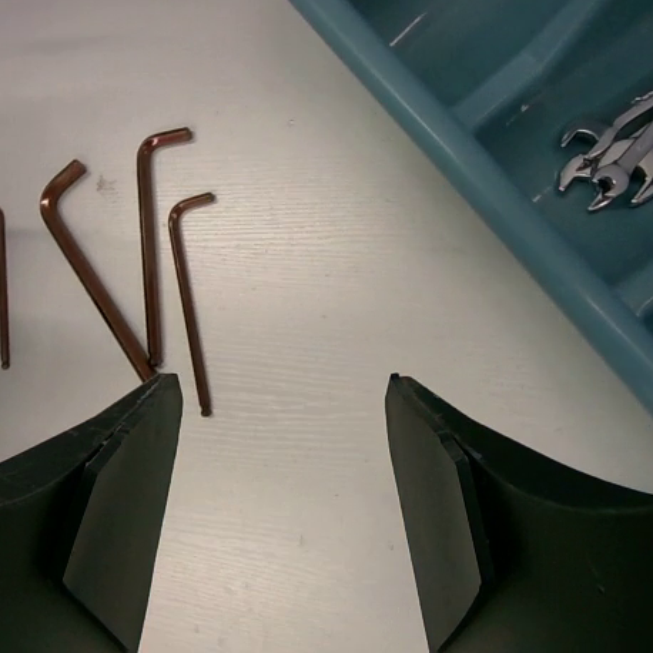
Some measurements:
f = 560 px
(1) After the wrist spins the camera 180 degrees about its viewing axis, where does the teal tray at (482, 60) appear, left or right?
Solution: Left.
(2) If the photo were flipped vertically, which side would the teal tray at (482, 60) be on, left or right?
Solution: Right.
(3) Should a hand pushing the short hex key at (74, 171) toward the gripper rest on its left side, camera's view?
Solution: Yes.
